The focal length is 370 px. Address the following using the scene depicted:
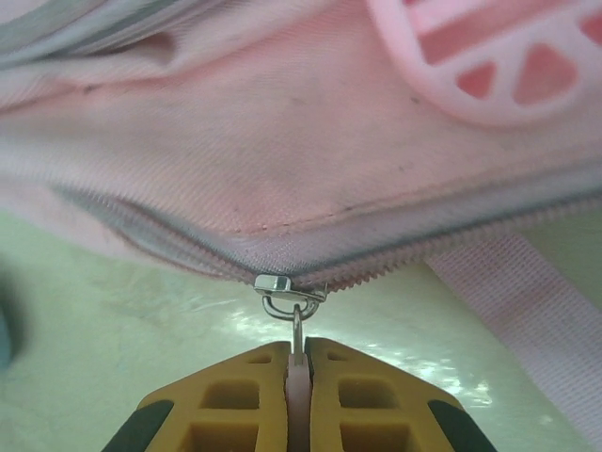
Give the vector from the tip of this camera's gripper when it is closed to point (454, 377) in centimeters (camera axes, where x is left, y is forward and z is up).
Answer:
(-5.0, 2.6, -1.6)

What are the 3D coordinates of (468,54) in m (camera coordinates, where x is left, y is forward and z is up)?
(-0.045, 0.096, 0.044)

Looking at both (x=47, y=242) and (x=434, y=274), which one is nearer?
(x=434, y=274)

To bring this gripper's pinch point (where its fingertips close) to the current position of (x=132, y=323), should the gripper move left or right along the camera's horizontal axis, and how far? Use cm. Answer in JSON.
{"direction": "left", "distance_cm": 8.1}

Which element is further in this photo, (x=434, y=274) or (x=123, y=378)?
(x=123, y=378)

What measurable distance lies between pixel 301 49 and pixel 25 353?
23.4 cm

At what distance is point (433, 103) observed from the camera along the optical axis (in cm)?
10.1

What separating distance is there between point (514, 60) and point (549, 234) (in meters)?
0.048

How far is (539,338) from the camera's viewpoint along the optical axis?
10.7cm

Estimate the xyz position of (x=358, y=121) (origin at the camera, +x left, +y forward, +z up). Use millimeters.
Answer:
(-17, 107, 30)

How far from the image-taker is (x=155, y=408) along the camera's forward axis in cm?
6.1

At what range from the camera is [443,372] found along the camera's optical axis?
0.121 metres

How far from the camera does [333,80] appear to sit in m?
0.109

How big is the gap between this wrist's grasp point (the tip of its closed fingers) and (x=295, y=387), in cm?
2.4

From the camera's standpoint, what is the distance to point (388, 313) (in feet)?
0.414

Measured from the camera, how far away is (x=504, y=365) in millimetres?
113

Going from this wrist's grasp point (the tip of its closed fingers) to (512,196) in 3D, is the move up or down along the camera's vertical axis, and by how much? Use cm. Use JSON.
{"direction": "up", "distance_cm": 4.1}

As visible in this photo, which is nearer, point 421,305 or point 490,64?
point 490,64

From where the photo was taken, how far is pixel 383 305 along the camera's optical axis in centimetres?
12.6

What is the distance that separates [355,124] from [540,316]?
0.077 metres

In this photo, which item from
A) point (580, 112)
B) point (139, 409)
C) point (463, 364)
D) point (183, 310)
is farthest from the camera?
point (183, 310)

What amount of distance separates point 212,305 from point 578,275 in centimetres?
12.9

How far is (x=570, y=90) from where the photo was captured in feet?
0.299

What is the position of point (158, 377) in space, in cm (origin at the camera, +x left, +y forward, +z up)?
(6.7, 17.6, -7.3)

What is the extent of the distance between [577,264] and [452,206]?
41mm

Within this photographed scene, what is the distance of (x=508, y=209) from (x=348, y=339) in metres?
0.069

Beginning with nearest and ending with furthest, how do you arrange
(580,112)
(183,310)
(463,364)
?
(580,112)
(463,364)
(183,310)
